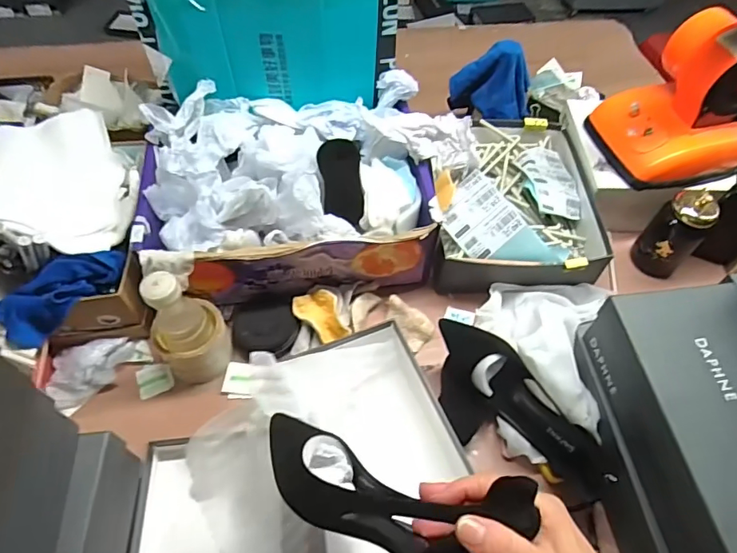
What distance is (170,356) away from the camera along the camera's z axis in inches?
26.05

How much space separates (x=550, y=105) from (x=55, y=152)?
2.772 feet

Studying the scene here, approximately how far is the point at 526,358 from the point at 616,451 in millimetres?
146

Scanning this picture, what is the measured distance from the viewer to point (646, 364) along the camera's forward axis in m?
0.506

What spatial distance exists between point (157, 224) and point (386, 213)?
0.313m

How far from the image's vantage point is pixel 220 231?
68.3cm

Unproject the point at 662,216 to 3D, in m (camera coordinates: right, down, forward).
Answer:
(0.450, -0.091, 0.728)

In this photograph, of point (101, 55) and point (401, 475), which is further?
point (101, 55)

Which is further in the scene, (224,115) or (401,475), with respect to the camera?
(224,115)

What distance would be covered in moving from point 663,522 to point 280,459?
15.77 inches

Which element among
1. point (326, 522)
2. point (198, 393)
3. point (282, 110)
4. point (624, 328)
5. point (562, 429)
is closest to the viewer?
point (326, 522)

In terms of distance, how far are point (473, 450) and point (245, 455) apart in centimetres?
29.8

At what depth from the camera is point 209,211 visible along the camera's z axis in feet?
2.272

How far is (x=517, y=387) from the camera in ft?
2.090

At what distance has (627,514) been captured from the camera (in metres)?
0.539

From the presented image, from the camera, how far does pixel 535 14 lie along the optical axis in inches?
95.78

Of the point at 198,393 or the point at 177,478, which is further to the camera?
the point at 198,393

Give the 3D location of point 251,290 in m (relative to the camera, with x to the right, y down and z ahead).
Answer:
(-0.169, 0.020, 0.725)

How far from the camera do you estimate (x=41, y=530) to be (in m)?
0.402

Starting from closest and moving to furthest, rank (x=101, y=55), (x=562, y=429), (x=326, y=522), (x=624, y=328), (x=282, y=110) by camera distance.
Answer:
(x=326, y=522) < (x=624, y=328) < (x=562, y=429) < (x=282, y=110) < (x=101, y=55)

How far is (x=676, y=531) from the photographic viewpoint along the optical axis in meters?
0.476

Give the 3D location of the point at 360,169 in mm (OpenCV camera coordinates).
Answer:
(-11, -160, 734)

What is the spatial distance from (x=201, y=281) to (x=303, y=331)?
0.163 meters
